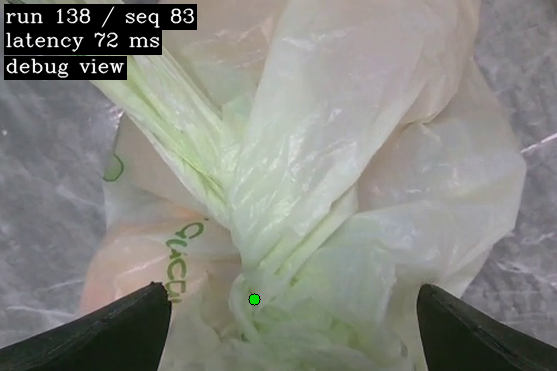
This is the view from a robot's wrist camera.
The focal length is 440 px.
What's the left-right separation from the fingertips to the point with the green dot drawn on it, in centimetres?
Left 1.1cm.
